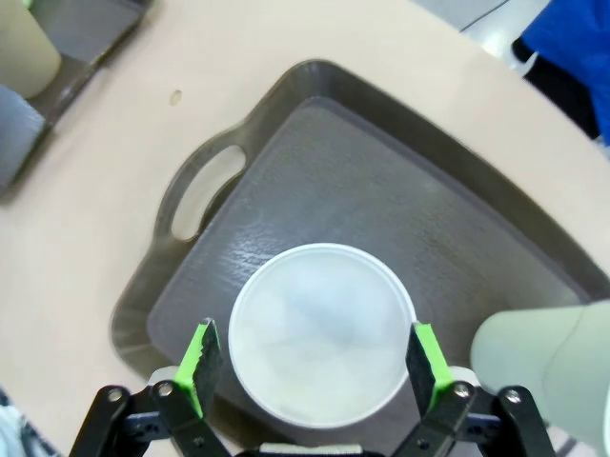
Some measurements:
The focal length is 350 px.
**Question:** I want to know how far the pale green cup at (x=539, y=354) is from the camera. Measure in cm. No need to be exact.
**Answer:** 16

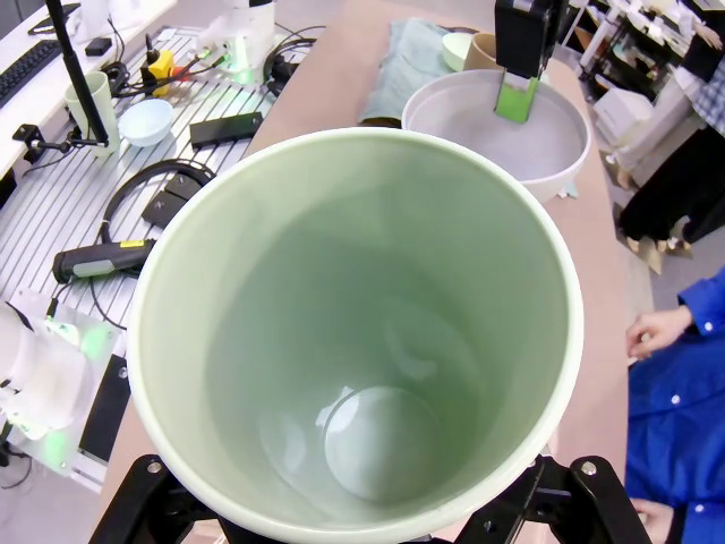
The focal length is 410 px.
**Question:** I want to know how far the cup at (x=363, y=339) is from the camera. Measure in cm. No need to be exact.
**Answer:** 16

